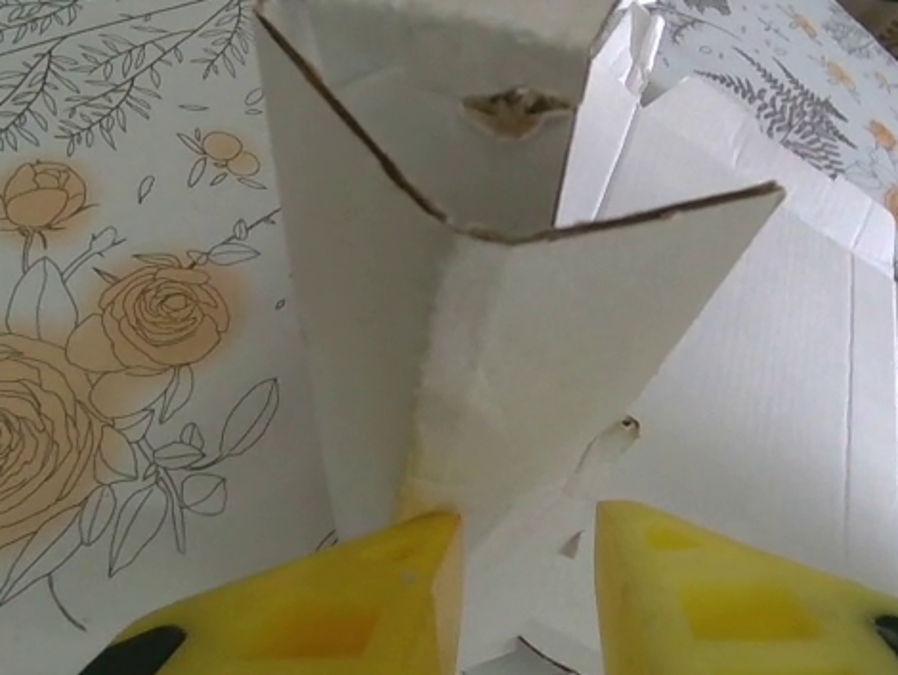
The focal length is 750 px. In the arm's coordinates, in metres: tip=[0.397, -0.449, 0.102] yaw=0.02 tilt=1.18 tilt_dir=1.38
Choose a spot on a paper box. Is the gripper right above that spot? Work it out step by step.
Paper box: pixel (493, 8)
Going straight down, the gripper lands at: (520, 547)
Error right in the picture ~ -0.030 m
Error up in the picture ~ 0.018 m
Picture right, in the arm's axes = (cos(yaw), sin(yaw)) = (cos(0.02), sin(0.02)) = (1.000, 0.020)
Picture up, in the arm's axes = (-sin(yaw), cos(yaw)) = (-0.020, 1.000)
Move = error right * picture right + error up * picture up = -0.030 * (1.000, 0.020) + 0.018 * (-0.020, 1.000) = (-0.030, 0.017) m
New position = tip + move = (0.397, -0.449) + (-0.030, 0.017) = (0.367, -0.432) m
Length of the move = sqrt((-0.030)**2 + 0.017**2) = 0.034 m
Lined up (within 0.02 m)? 0.034 >= 0.02, so no
